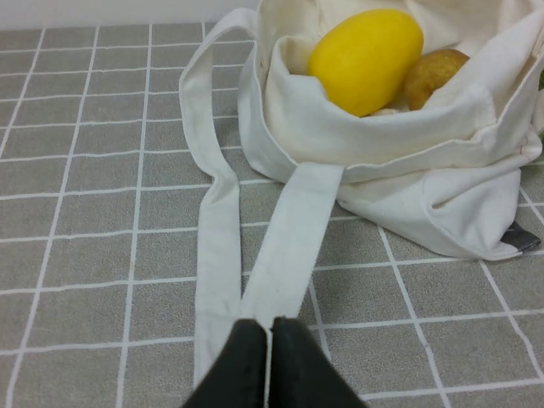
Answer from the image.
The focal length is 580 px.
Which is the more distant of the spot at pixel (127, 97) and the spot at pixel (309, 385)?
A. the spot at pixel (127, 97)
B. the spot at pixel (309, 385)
A
